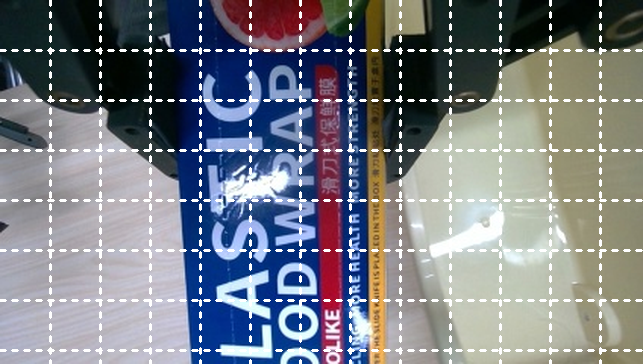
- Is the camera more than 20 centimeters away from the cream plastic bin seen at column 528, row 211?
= Yes
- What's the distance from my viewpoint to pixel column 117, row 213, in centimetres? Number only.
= 38.2
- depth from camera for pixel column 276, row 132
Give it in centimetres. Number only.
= 8.5
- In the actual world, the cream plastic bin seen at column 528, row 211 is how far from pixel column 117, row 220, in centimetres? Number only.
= 43.9
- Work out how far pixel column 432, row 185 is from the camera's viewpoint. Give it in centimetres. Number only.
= 32.1
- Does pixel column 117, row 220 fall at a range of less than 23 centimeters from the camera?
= No
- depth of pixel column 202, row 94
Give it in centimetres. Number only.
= 8.5
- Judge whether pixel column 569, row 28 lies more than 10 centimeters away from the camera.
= No
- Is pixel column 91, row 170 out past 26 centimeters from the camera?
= Yes
